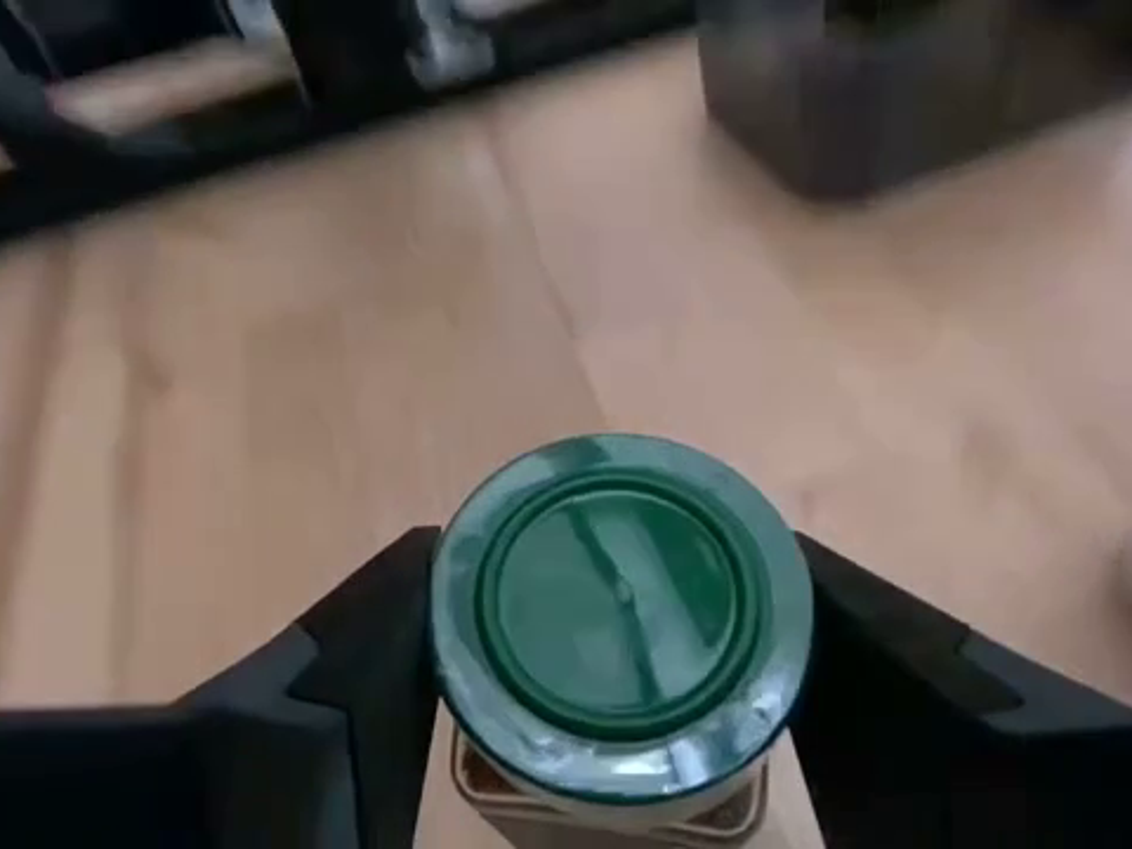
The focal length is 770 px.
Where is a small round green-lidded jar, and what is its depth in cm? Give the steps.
Position in the image: (621, 590)
Endpoints: (445, 538), (789, 709)
Size in the image = sqrt((789 - 445)^2 + (709 - 538)^2) = 384 px
True size ≈ 4.3 cm
Depth = focal length * true size / size in the image = 770 * 4.3 / 384 = 8.6 cm
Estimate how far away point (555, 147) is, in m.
0.406
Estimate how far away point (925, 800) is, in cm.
6.5
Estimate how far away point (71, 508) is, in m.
0.311
